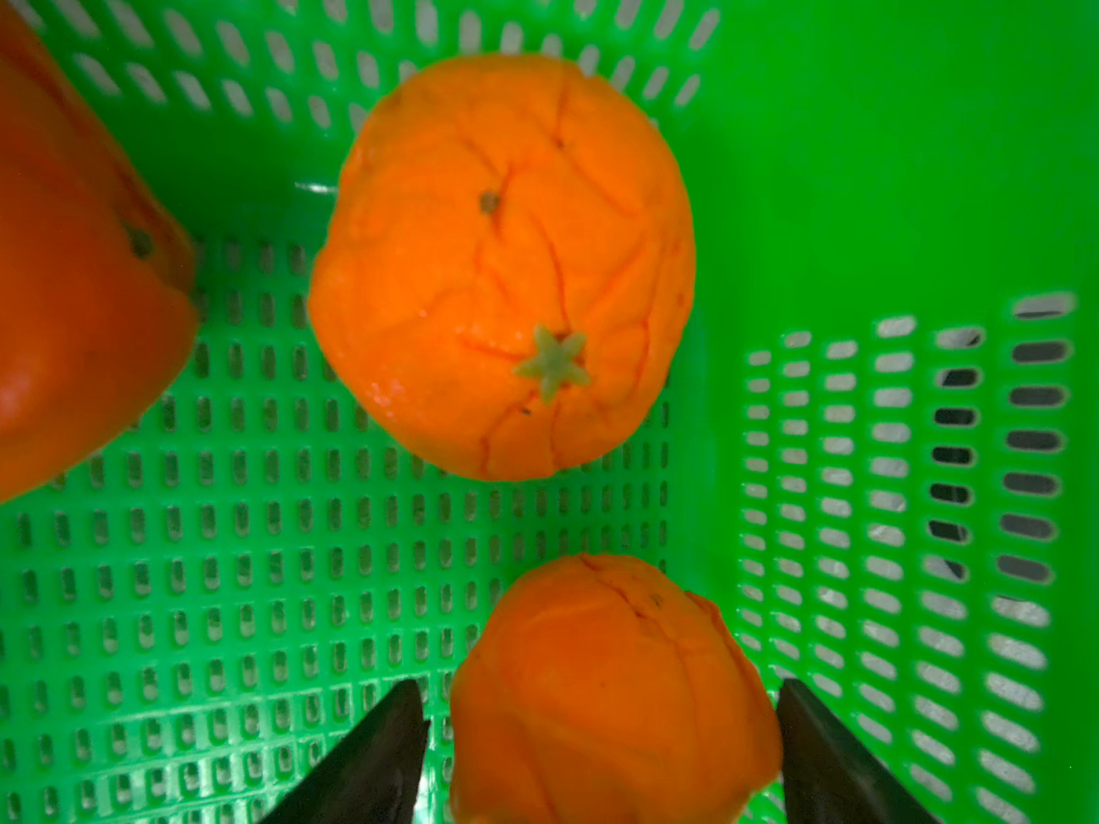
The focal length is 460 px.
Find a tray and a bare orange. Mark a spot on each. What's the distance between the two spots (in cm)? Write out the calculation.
Tray: pixel (881, 178), depth ≈ 8.8 cm
Bare orange: pixel (617, 627), depth ≈ 8.7 cm
Offset across the image ≈ 9.4 cm
Depth offset = 8.8 − 8.7 = 0.1 cm
Straight-line distance = √(offset across the image² + depth offset²) = √(9.4² + 0.1²) = 9.4 cm
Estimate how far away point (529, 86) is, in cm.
6.3
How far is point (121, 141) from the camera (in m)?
0.090
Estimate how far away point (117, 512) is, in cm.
10.4
